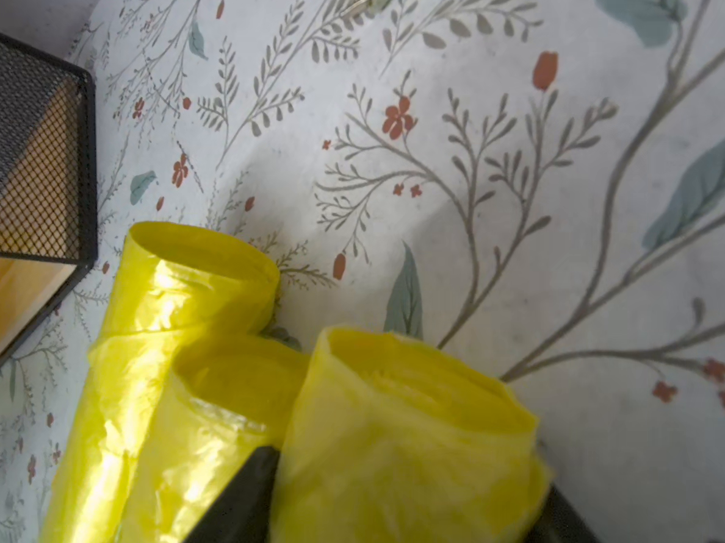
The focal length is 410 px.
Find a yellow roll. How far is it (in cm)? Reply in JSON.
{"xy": [411, 484], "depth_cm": 6.5}
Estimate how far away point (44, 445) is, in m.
0.280
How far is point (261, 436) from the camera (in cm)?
9.3
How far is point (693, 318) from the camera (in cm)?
8.6
